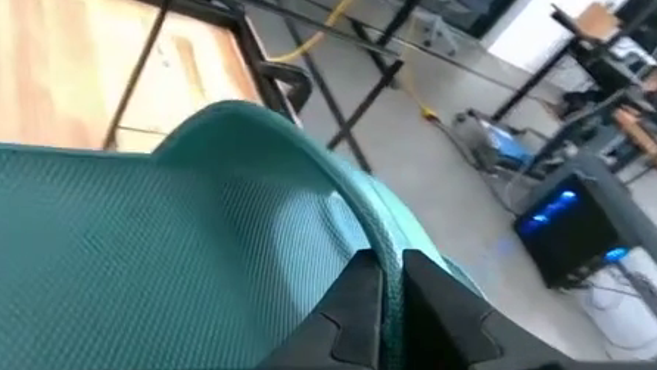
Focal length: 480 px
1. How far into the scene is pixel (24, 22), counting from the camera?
Around 45.6 centimeters
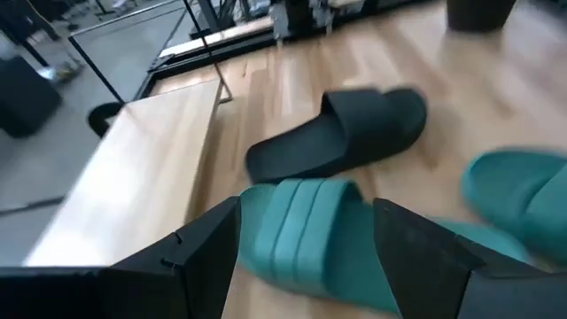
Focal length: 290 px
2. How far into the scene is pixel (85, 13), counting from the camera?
Around 523.3 centimeters
